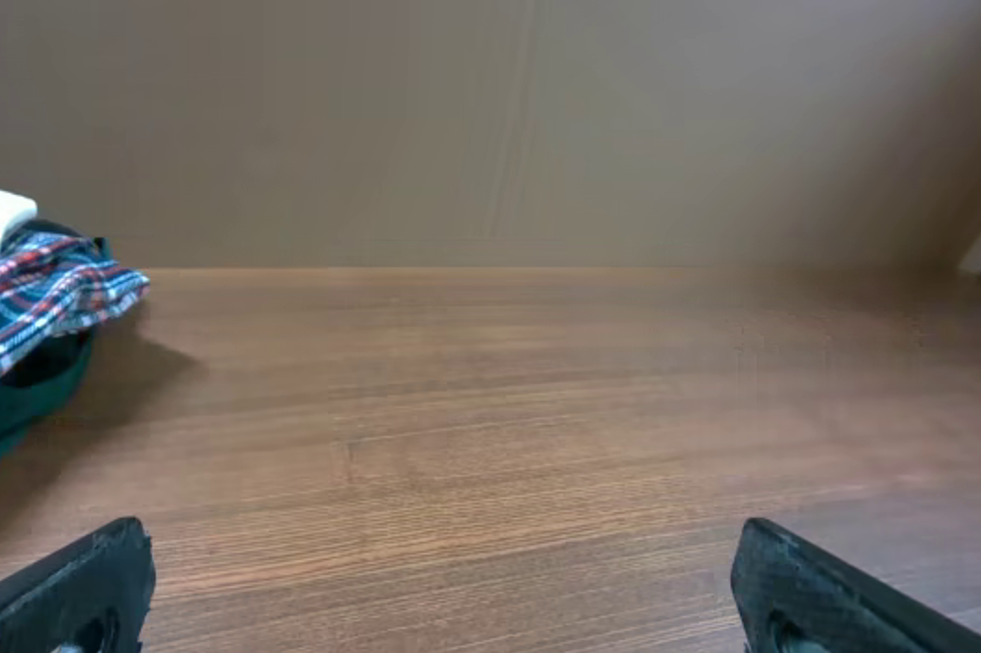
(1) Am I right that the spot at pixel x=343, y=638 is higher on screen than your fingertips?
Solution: No.
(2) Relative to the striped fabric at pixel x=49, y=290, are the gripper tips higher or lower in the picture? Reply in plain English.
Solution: The gripper tips are lower in the picture.
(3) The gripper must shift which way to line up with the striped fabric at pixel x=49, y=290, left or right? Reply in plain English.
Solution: The striped fabric is positioned to the gripper's left.
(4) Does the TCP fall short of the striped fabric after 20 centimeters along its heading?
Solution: yes
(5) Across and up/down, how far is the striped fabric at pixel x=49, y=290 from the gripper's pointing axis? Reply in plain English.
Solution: Move the gripper 23.4 centimeters to the left and 5.8 centimeters down.
